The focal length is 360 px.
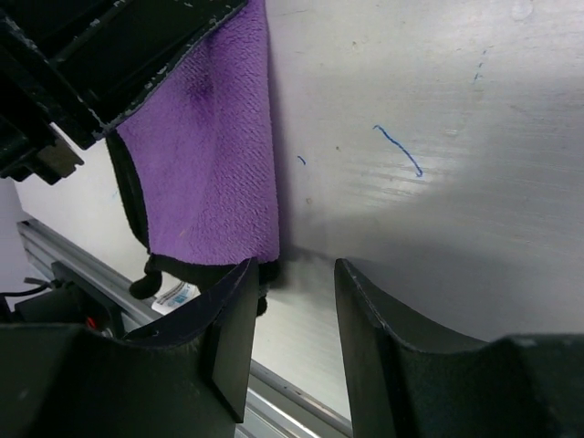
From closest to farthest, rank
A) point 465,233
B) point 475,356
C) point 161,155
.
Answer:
point 475,356
point 465,233
point 161,155

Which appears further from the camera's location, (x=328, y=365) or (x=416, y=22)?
(x=328, y=365)

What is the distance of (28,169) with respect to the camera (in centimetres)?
9.1

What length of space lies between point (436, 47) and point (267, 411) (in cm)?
21.6

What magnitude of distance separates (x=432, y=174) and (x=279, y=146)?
6.9 cm

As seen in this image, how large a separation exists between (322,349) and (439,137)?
114 millimetres

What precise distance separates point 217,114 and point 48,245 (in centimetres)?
48.4

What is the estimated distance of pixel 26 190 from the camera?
1.781 ft

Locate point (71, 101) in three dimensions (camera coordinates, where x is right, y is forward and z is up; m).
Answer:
(-0.064, 0.100, 0.035)

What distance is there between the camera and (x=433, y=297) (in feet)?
0.417

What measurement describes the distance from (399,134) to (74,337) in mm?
109

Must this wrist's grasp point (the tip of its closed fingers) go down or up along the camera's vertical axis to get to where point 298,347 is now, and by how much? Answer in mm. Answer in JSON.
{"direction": "down", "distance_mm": 46}

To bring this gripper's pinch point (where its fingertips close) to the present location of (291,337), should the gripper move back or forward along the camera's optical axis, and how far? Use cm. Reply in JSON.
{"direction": "forward", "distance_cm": 4.1}

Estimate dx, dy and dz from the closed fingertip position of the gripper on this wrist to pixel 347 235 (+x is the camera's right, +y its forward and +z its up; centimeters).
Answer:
(2.1, -0.3, 1.3)

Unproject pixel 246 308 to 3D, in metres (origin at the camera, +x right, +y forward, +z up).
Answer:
(-0.017, 0.117, -0.027)

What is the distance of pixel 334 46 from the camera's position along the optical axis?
0.127 meters

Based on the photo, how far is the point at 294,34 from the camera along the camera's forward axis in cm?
13.7

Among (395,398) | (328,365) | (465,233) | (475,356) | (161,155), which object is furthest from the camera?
(161,155)

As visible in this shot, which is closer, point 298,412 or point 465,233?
point 465,233

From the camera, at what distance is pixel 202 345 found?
6.9 cm

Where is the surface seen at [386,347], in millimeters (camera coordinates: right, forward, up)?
(17, 68, -23)

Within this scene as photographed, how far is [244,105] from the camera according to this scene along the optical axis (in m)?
0.145

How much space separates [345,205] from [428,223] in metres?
0.034

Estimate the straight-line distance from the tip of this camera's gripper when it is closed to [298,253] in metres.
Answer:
0.020

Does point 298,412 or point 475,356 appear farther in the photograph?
point 298,412

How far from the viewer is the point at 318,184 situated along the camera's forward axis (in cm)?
14.9

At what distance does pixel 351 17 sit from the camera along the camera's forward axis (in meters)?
0.119
